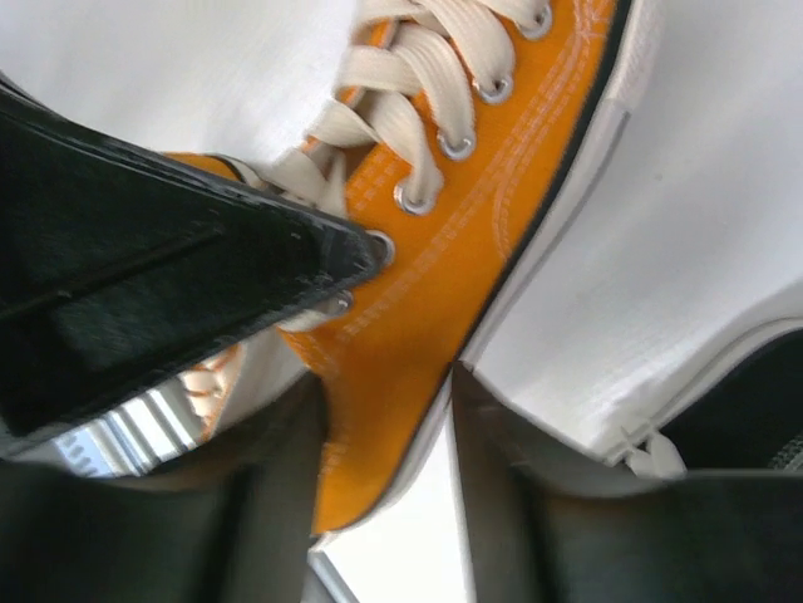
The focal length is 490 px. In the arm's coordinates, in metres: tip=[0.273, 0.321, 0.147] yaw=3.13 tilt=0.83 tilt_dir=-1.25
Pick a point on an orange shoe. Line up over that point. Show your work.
Orange shoe: pixel (502, 214)
Going straight down, the gripper lands at: (389, 372)
Gap right in the picture ≈ 0.033 m
Gap up in the picture ≈ 0.046 m
Picture right, in the arm's axes = (cos(yaw), sin(yaw)) = (cos(3.13), sin(3.13)) = (-1.000, 0.012)
Picture up, in the arm's axes = (-sin(yaw), cos(yaw)) = (-0.012, -1.000)
Move = gap right · picture right + gap up · picture up = 0.033 · (-1.000, 0.012) + 0.046 · (-0.012, -1.000) = (-0.034, -0.046) m
Target = tip + move = (0.273, 0.321) + (-0.034, -0.046) = (0.239, 0.275) m
Length of the move = √((-0.034)² + (-0.046)²) = 0.057 m
Already lined up (within 0.02 m)? 0.057 ≥ 0.02, so no
